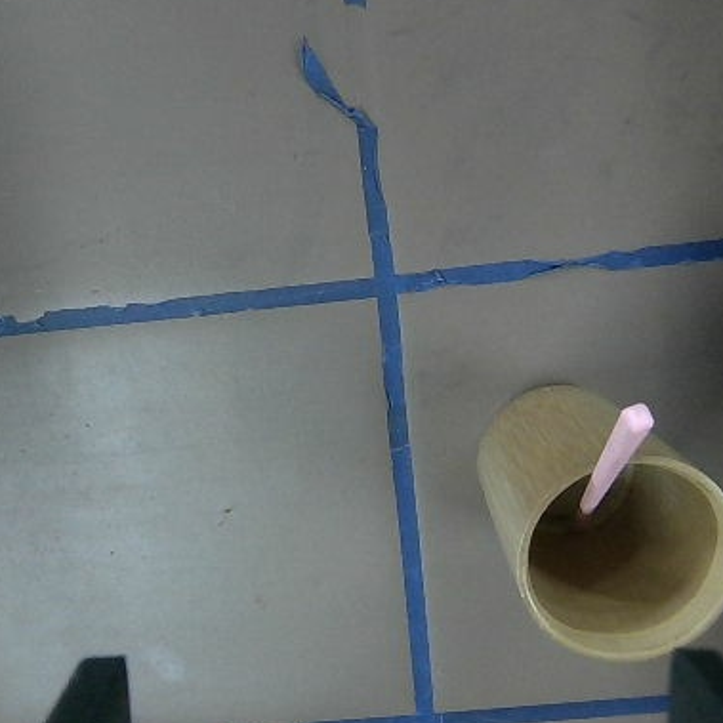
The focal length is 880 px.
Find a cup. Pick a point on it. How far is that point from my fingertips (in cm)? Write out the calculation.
Where the fingertips would meet: pixel (395, 678), depth ~ 16.0 cm
Cup: pixel (626, 580), depth ~ 38.2 cm
Forward = object depth - fingertip depth = 38.2 - 16.0 = 22.2 cm
Right of the fingertips ~ 11.5 cm
Down from the fingertips ~ 4.1 cm
Distance = sqrt(forward**2 + right**2 + down**2) = sqrt(22.2**2 + 11.5**2 + 4.1**2) = 25.3 cm
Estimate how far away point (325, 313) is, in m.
0.444
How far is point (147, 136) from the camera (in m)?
0.432
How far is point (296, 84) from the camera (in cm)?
42.5
